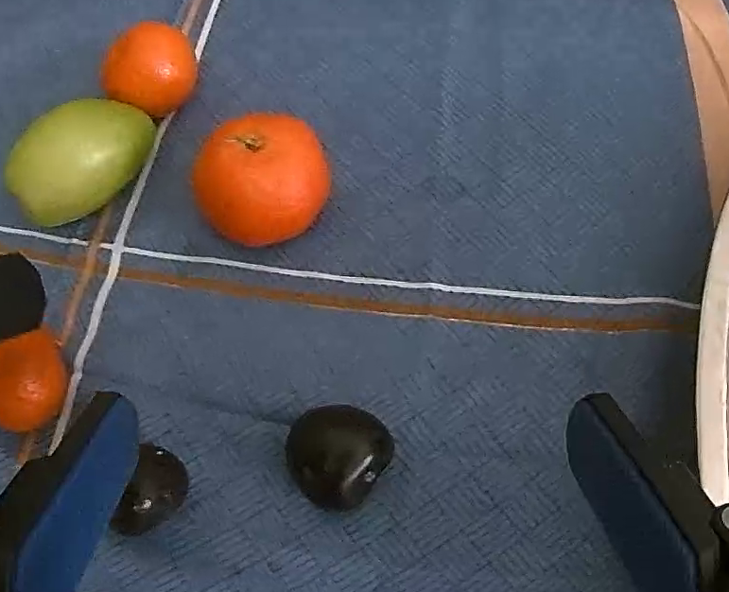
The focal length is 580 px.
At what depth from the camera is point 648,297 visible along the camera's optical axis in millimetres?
154

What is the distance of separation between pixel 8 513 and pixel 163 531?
7.8 centimetres

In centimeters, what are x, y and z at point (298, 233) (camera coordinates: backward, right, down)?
(-16.4, -1.9, -1.8)

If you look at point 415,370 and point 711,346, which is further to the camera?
point 415,370

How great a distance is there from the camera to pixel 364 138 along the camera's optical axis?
7.23 inches

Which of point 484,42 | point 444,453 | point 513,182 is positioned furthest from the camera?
point 484,42

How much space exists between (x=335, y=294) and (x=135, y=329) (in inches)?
2.42

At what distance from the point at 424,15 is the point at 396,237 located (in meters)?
0.096

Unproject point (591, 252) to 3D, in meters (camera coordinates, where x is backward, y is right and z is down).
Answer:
(-0.161, 0.067, -0.012)

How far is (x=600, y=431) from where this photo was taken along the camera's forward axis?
0.313ft

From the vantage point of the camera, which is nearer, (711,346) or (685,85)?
(711,346)

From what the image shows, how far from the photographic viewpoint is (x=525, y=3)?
198 millimetres

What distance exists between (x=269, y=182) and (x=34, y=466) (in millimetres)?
96

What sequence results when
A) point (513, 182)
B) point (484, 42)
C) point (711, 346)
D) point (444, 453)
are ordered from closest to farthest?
point (711, 346)
point (444, 453)
point (513, 182)
point (484, 42)

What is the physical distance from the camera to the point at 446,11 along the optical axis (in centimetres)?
20.1

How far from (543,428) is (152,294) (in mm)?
119

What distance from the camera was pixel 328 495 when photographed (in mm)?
130

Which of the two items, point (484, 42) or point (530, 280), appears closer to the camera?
point (530, 280)

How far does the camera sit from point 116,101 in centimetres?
17.6

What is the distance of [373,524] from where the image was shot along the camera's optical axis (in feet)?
0.457

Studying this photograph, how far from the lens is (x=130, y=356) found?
0.162 meters

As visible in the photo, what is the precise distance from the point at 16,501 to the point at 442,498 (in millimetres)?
100

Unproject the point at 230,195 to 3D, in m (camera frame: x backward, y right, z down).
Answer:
(-0.151, -0.036, -0.027)
